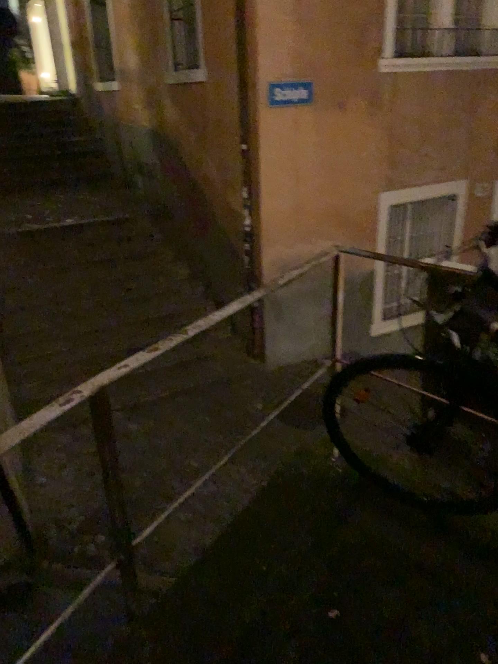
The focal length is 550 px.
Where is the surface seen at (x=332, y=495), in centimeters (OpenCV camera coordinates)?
(32, 65, 209)

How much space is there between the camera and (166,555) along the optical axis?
3.53 m

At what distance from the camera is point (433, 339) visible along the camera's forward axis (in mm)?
1694

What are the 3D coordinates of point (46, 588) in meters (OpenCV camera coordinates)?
(-1.15, 1.50, 3.12)

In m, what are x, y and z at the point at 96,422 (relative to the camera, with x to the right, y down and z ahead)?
(-0.32, 0.20, 1.14)

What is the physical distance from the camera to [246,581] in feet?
5.66

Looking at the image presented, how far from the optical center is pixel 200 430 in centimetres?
497

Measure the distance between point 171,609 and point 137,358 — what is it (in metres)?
0.93

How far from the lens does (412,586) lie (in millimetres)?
1676

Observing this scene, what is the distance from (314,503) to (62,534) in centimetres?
250

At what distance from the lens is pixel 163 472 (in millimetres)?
4492

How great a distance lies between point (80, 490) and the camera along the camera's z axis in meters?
4.35

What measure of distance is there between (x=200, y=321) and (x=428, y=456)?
1.09 m

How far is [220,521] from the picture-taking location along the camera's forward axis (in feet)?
12.5

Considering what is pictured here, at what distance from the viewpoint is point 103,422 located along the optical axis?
1.14 metres
